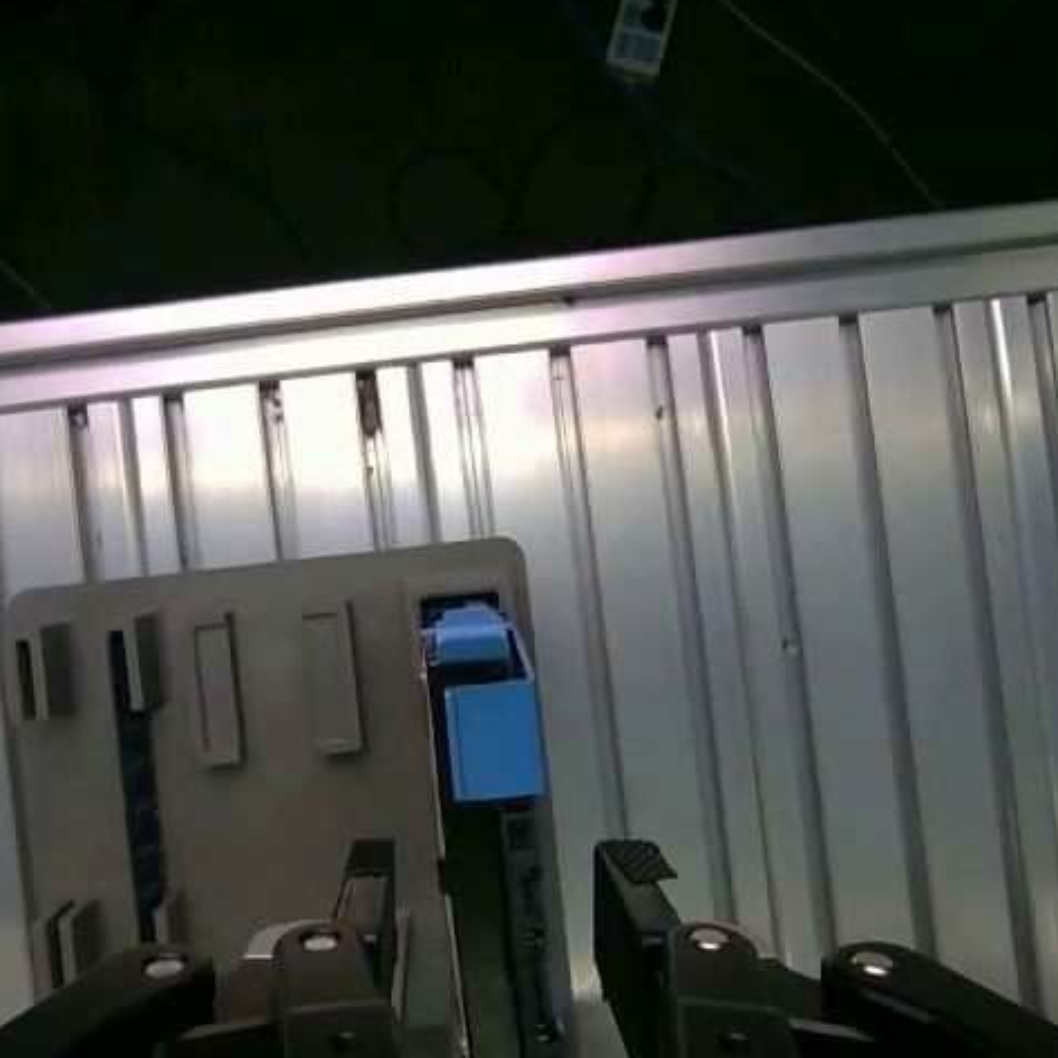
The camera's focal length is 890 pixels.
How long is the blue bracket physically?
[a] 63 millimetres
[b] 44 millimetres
b
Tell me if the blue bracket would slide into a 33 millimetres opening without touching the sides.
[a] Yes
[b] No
a
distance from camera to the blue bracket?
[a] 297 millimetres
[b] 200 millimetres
b
